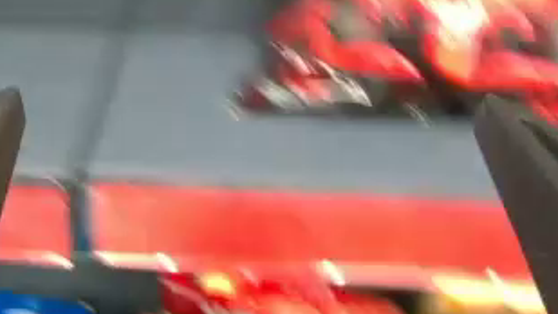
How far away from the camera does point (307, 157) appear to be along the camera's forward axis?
0.317 m

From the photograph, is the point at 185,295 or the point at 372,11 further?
the point at 185,295

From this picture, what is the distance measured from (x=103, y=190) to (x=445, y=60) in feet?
0.634

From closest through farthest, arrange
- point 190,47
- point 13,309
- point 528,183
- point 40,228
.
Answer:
point 528,183 < point 40,228 < point 190,47 < point 13,309

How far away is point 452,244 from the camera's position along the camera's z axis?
1.060ft

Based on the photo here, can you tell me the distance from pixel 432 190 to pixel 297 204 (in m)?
0.068

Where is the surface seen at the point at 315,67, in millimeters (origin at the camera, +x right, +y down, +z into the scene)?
(20, -50, 334)

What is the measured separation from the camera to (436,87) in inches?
12.96

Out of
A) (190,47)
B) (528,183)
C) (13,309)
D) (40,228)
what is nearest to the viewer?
(528,183)

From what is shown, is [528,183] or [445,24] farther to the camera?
[445,24]

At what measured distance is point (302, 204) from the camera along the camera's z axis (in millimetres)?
312

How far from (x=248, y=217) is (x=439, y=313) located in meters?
0.334

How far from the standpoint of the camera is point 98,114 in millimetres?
326

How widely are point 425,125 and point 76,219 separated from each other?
197 mm

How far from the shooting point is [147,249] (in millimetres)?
324

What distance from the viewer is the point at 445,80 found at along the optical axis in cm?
32.7

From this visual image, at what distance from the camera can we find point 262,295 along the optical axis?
568 millimetres

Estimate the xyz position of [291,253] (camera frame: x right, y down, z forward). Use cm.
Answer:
(0.6, 5.2, 32.9)

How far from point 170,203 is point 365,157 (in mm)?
105

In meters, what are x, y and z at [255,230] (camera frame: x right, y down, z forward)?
(-0.013, 0.039, 0.320)

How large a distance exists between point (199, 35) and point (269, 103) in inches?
3.26

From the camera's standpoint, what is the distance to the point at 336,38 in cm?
33.2
